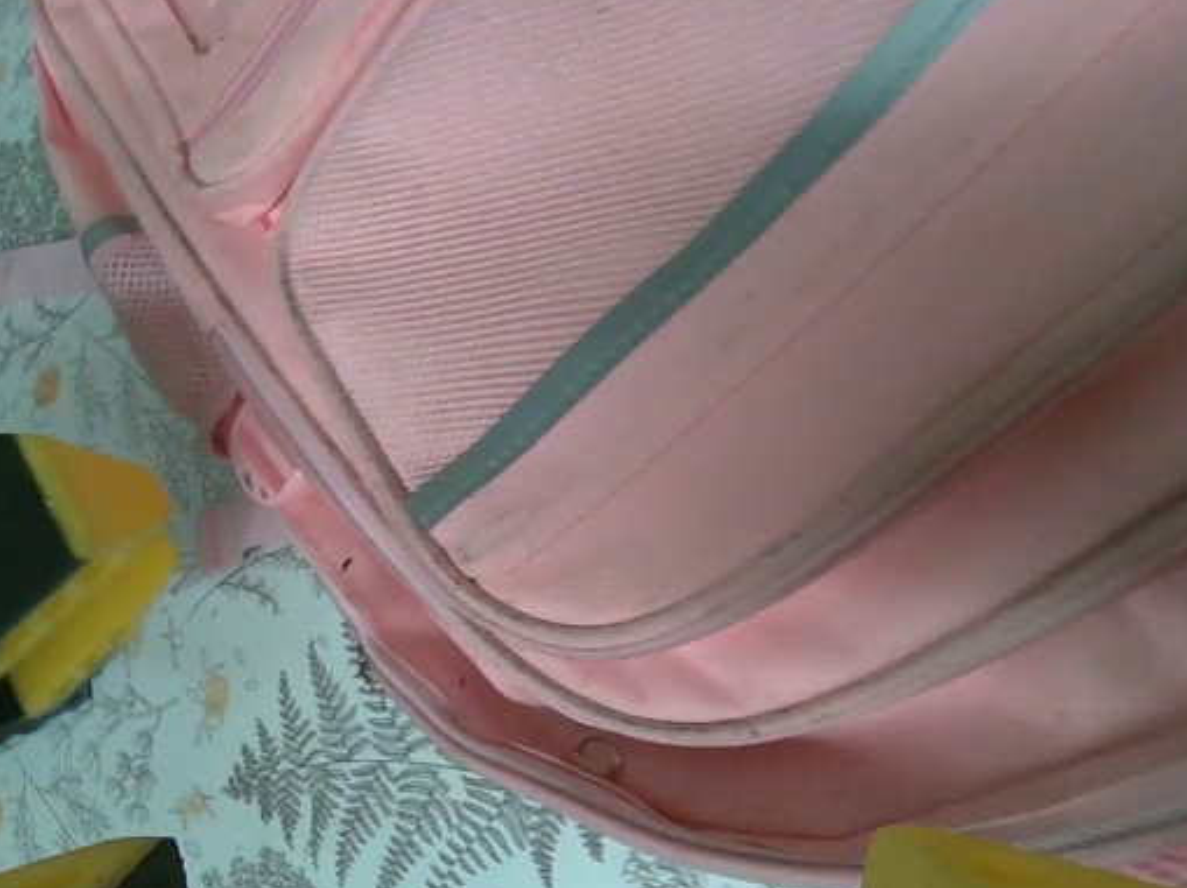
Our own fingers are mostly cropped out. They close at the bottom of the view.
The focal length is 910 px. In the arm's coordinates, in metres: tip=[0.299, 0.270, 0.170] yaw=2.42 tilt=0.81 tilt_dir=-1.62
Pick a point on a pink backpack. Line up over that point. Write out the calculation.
Pink backpack: pixel (724, 360)
Spot straight below the gripper: (808, 776)
Error right in the picture ≈ 0.001 m
Error up in the picture ≈ 0.075 m
Picture right, in the arm's axes = (cos(yaw), sin(yaw)) = (cos(2.42), sin(2.42)) = (-0.751, 0.661)
Picture up, in the arm's axes = (-sin(yaw), cos(yaw)) = (-0.661, -0.751)
Move = error right × picture right + error up × picture up = 0.001 × (-0.751, 0.661) + 0.075 × (-0.661, -0.751) = (-0.050, -0.056) m
New position = tip + move = (0.299, 0.270) + (-0.050, -0.056) = (0.249, 0.214) m
Distance to move = √((-0.050)² + (-0.056)²) = 0.075 m
Already lined up (within 0.02 m)? 0.075 ≥ 0.02, so no
